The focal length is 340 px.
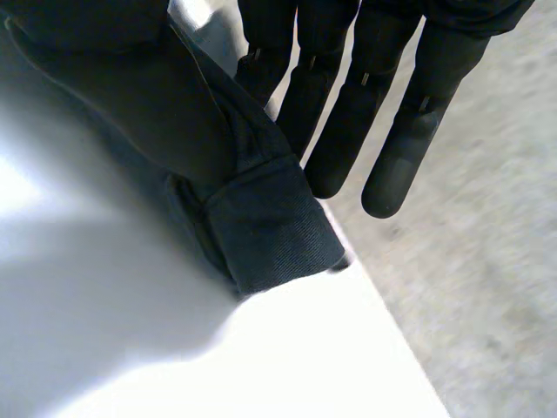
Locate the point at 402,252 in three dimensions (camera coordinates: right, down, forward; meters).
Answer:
(0.197, 0.073, 0.532)

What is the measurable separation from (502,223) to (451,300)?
0.131m

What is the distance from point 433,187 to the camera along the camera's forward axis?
1.700 feet

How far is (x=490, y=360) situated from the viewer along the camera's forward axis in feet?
1.543

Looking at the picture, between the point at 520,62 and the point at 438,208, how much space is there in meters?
0.232

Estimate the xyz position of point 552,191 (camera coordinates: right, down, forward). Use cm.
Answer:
(36.9, -2.0, 45.2)

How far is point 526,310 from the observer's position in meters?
0.456

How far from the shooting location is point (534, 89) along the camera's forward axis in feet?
1.535

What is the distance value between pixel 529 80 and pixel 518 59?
0.114 feet

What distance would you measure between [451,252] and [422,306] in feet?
0.305

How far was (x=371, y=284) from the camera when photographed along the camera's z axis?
52.1 centimetres

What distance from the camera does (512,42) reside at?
484 mm

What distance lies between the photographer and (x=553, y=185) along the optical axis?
0.452 m

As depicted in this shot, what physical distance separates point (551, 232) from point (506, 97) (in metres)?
0.196

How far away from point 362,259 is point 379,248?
32 mm

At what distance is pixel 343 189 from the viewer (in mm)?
580

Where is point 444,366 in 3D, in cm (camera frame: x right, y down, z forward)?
(24.6, 23.3, 49.5)

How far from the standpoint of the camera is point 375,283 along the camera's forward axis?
1.790 feet
